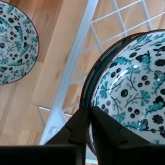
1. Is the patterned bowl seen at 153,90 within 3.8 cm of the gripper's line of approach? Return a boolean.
false
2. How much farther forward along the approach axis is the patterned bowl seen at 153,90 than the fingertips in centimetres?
4.7 cm
